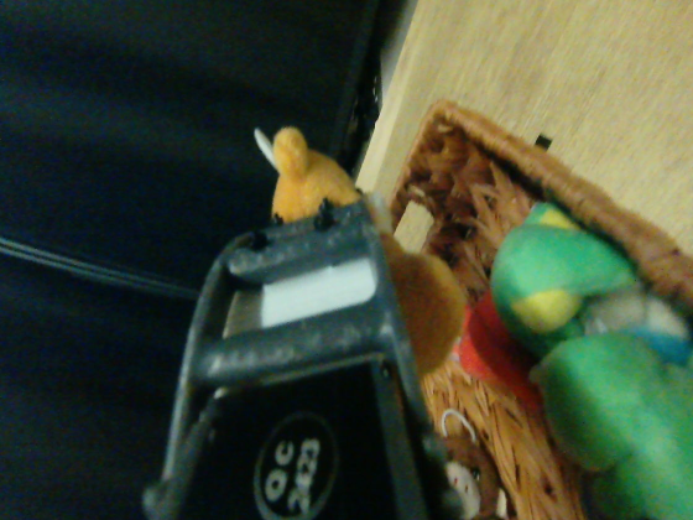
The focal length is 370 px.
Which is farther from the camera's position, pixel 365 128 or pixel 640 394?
pixel 365 128

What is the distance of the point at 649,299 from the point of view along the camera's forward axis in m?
0.139

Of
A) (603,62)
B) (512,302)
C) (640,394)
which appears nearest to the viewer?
(640,394)

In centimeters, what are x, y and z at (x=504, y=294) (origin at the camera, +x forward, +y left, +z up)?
(16.9, -6.5, -1.4)

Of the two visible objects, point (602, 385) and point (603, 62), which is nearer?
point (602, 385)

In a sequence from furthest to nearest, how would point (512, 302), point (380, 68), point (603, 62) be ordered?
point (380, 68) > point (603, 62) > point (512, 302)

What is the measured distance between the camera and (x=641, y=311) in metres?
0.141

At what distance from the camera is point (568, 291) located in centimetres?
15.0

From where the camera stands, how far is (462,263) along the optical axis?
0.293m

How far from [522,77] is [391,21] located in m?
0.423

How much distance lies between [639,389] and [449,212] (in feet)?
0.617

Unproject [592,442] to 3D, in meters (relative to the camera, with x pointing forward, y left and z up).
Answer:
(0.117, -0.068, -0.051)

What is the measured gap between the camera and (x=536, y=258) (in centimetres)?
15.8

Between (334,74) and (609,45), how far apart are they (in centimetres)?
49.5

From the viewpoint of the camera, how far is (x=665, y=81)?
0.626ft

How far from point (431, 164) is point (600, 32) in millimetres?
124

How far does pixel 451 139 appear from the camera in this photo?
0.255 metres

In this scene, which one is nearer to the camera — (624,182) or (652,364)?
(652,364)

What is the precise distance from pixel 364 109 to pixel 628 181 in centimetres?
54.7

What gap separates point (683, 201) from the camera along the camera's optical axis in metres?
0.178

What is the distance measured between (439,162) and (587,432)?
0.624 feet

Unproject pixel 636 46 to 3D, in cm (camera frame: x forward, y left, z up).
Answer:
(20.7, -15.5, 11.4)

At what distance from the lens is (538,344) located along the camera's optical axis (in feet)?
0.550
